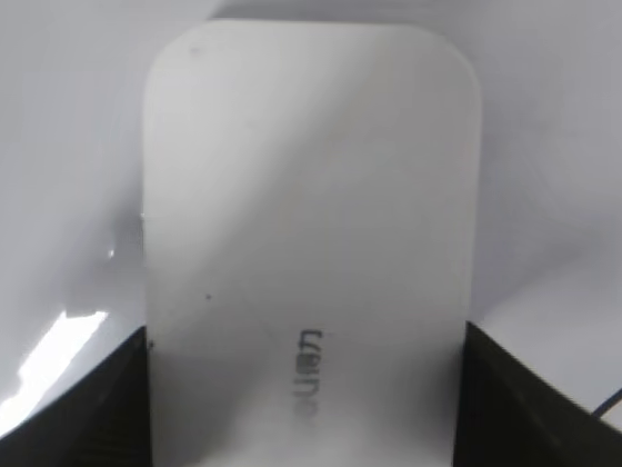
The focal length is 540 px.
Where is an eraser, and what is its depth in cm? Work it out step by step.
Location: (309, 268)
Edges: (147, 269), (470, 272)
Size in the image = √((470 − 147)² + (272 − 269)²) = 323 px
Real size ≈ 6.0 cm
Depth = focal length × real size / size in the image = 540 × 6.0 / 323 = 10.0 cm
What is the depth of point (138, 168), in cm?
13.2
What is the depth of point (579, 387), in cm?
15.8
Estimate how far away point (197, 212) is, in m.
0.099
